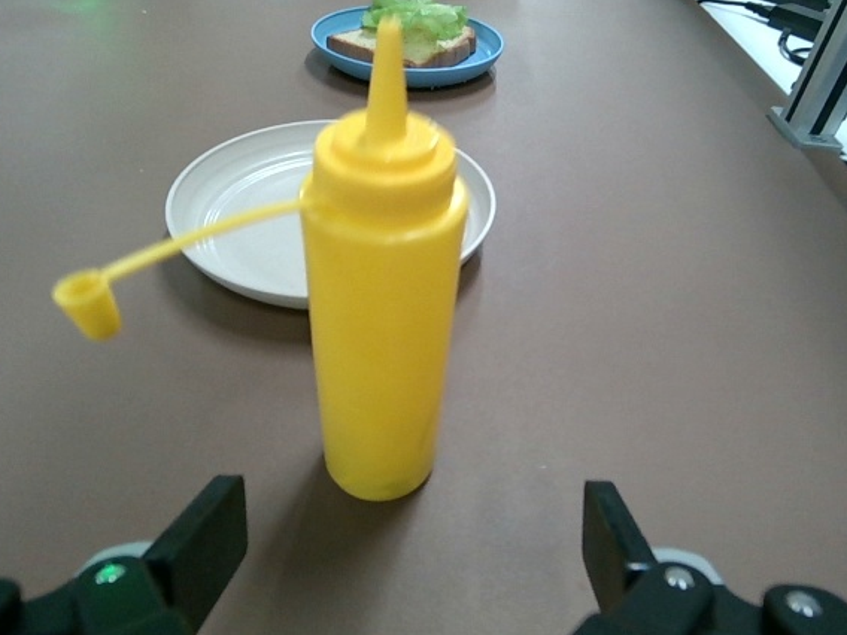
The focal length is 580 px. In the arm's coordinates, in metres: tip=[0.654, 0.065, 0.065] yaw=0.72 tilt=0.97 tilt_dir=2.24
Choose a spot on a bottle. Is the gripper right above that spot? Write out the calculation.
Bottle: at (383, 325)
Spot straight below the gripper: (415, 590)
Error right in the picture ≈ -0.013 m
Error up in the picture ≈ 0.034 m
Picture right, in the arm's axes = (cos(yaw), sin(yaw)) = (cos(0.72), sin(0.72)) = (0.752, 0.659)
Picture up, in the arm's axes = (-sin(yaw), cos(yaw)) = (-0.659, 0.752)
Move = error right × picture right + error up × picture up = -0.013 × (0.752, 0.659) + 0.034 × (-0.659, 0.752) = (-0.032, 0.017) m
Goal = tip + move = (0.654, 0.065) + (-0.032, 0.017) = (0.622, 0.082) m
Distance to move = √((-0.032)² + 0.017²) = 0.036 m
Lined up (within 0.02 m)? 0.036 ≥ 0.02, so no
